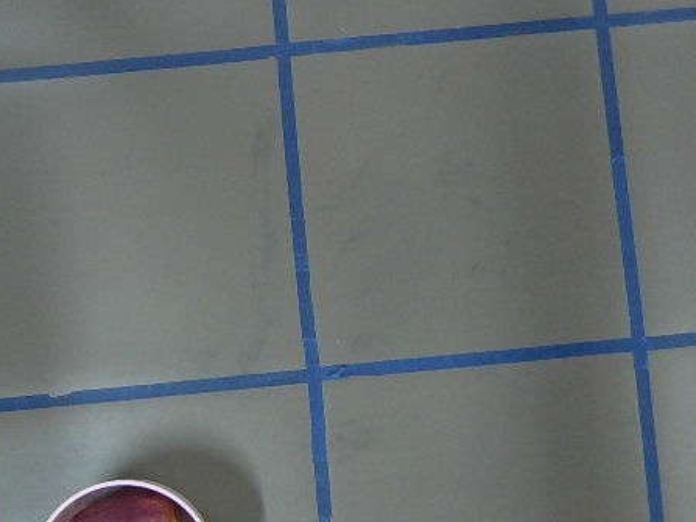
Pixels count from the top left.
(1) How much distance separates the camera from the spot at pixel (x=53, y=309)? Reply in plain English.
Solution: Roughly 51.2cm from the viewpoint.
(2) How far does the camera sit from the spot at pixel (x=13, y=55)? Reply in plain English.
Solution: It's roughly 52.2cm from the lens.
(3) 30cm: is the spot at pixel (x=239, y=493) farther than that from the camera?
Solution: Yes.
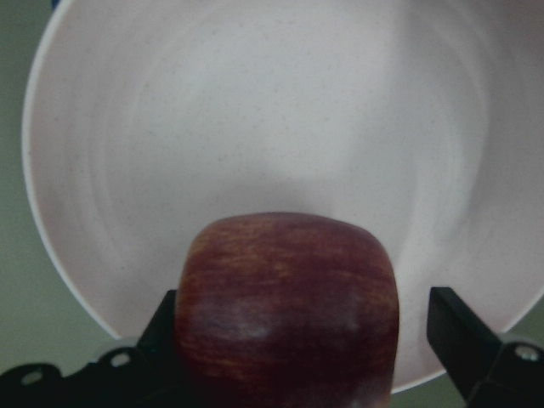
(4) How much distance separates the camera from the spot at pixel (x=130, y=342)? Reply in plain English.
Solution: Roughly 11.3cm from the viewpoint.
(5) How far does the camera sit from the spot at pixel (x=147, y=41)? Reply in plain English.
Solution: It's roughly 13.5cm from the lens.
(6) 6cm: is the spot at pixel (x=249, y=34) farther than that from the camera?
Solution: Yes.
